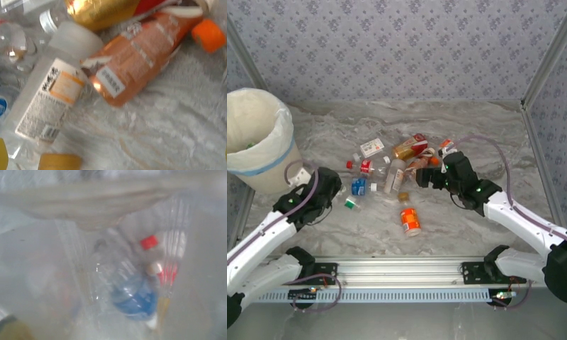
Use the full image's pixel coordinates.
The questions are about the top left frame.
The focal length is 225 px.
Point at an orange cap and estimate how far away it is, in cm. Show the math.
Pixel: (209, 34)
Endpoints: (199, 23), (219, 48)
Apparent span = sqrt((219 - 199)^2 + (48 - 23)^2) = 32 px
Real span: about 3.0 cm
Distance = focal length * real span / apparent span = 225 * 3.0 / 32 = 21.1 cm
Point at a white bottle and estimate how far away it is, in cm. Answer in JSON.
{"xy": [51, 96], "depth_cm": 22.8}
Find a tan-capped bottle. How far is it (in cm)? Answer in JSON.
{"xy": [59, 163], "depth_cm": 21.2}
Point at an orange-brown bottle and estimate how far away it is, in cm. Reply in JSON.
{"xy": [142, 58], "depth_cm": 20.5}
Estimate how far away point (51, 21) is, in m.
0.272
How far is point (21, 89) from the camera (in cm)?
30.4
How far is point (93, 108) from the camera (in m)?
0.260
